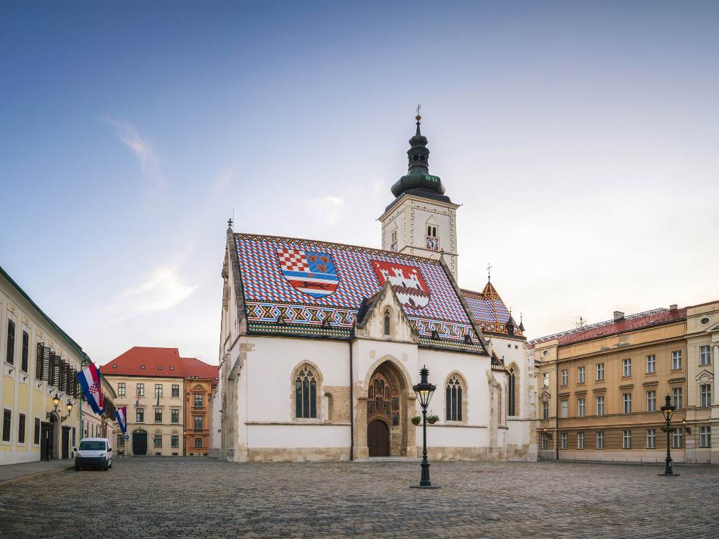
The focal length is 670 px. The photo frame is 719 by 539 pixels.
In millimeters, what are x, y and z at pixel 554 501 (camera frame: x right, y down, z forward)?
(4937, 5864, 16858)

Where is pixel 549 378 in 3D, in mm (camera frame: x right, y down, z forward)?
(18532, 10673, 64939)

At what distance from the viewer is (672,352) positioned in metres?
51.2

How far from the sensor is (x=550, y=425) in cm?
6391

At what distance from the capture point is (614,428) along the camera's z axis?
182 feet

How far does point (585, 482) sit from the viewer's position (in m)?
23.6

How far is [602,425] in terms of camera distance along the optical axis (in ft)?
187

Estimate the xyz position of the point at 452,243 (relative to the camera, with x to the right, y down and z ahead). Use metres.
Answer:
(10.12, -2.78, 72.72)

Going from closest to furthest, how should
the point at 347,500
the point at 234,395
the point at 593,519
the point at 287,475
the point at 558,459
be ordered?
1. the point at 593,519
2. the point at 347,500
3. the point at 287,475
4. the point at 234,395
5. the point at 558,459

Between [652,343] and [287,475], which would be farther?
[652,343]

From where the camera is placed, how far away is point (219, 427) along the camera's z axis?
165 ft

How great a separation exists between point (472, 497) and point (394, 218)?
58573 millimetres

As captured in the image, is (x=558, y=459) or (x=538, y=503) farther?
(x=558, y=459)

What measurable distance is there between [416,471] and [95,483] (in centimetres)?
1361

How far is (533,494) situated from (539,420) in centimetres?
5018

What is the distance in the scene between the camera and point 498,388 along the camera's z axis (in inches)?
1833

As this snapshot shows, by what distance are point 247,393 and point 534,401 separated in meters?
25.3

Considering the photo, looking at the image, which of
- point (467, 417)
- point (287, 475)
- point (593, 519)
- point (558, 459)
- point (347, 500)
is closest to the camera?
point (593, 519)

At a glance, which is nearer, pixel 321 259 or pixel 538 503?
pixel 538 503

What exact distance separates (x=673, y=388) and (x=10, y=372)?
4491 cm

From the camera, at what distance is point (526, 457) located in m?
52.5

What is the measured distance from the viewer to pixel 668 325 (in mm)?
51766

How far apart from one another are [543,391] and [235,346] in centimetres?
3638
